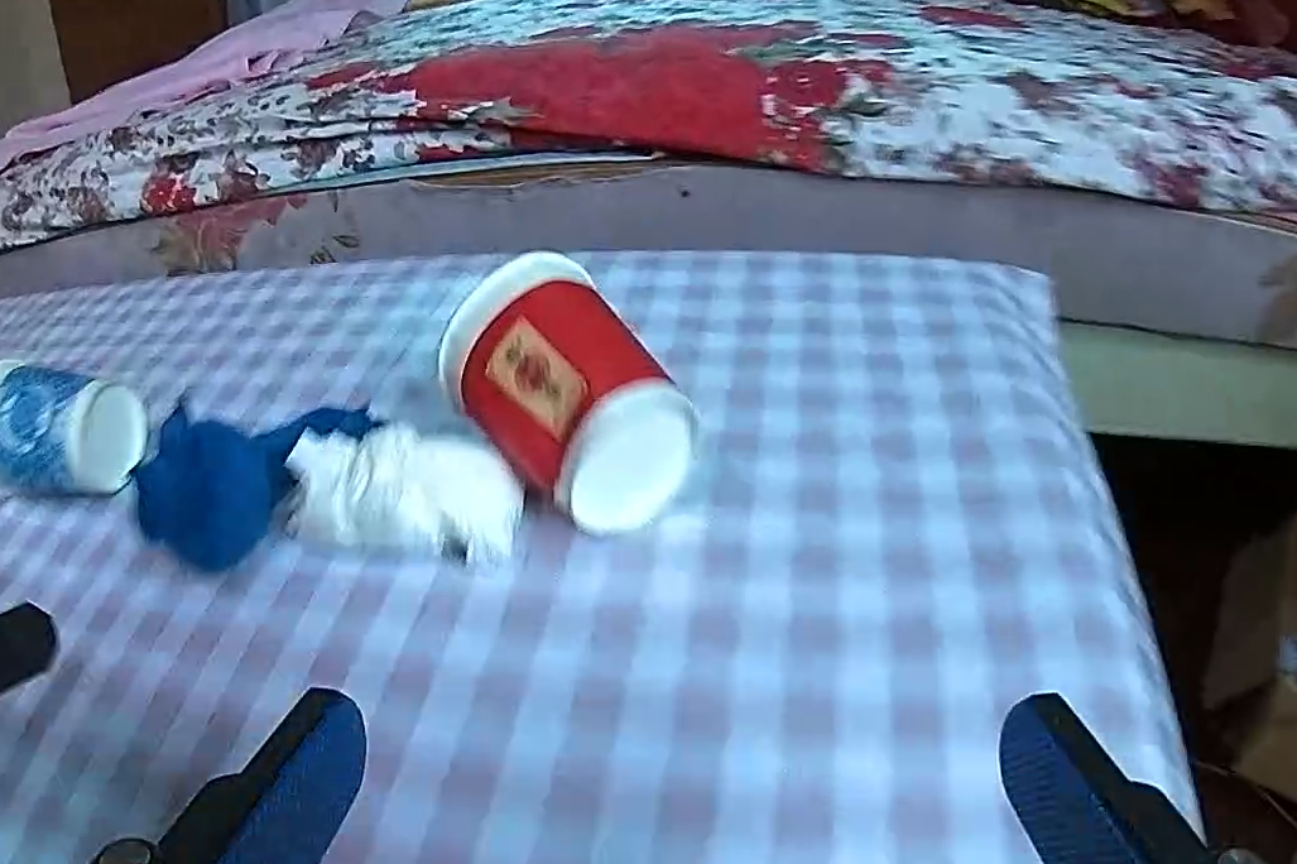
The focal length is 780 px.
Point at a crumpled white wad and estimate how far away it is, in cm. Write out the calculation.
Pixel: (400, 492)
Edges: (398, 552), (411, 427)
Size in the image = √((411 - 398)² + (552 - 427)²) = 126 px
Actual size ≈ 4.2 cm
Distance from the camera = focal length × actual size / size in the image = 780 × 4.2 / 126 = 26.0 cm
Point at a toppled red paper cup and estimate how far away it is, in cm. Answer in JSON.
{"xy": [565, 403], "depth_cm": 23.6}
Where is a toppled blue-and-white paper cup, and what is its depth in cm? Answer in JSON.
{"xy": [47, 428], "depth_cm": 26.0}
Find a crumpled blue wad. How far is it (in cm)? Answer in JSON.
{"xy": [211, 492], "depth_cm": 23.6}
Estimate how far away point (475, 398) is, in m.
0.257
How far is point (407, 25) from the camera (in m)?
0.850
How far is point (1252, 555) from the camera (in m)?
0.704
